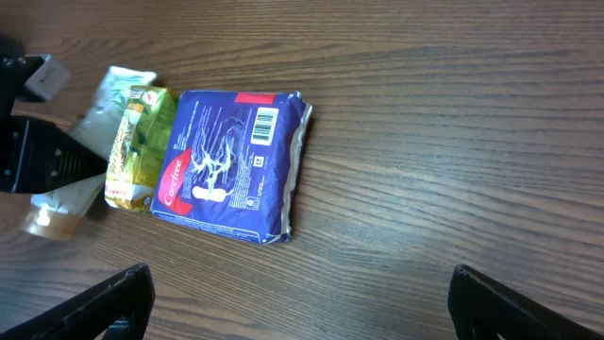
- Hey, could you tell me where the barcode sits relative to the gripper camera? Give me x, y, z in inches, with the axes defined as x right, y up, z backward.
= (-1.1, 1.8, -10.2)
- Express the location of the packet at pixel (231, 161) relative to the camera as a 3D vector in inches, with the axes being x right, y up, z backward.
= (-2.2, 0.2, -10.1)
